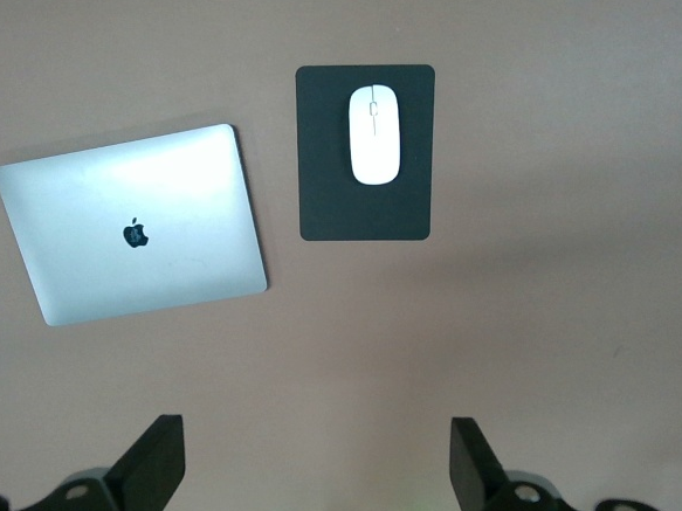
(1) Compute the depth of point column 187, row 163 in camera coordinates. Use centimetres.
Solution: Approximately 55.8 centimetres.
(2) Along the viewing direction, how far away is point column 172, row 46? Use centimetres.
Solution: Approximately 54.0 centimetres.
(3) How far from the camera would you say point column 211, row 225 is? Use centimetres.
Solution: Approximately 57.4 centimetres.
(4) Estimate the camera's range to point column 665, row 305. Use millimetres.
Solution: Approximately 596 millimetres.
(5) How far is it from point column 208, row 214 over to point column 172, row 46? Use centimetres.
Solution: Approximately 20.1 centimetres.
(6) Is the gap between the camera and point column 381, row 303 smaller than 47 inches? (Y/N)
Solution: Y.
